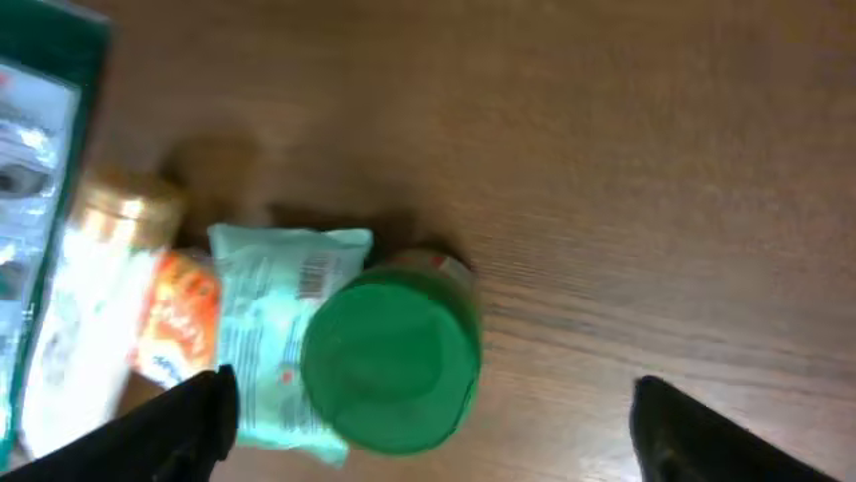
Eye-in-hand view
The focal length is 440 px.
Moving the teal packet near [284, 267] away from the photo's centre by pushing: which side is the pusher on, left or right?
(A) right (B) left
=> (A) right
To slide the teal packet near [284, 267] away from the centre of the photo, which side of it should you push on, right or left?
(A) right (B) left
=> (A) right
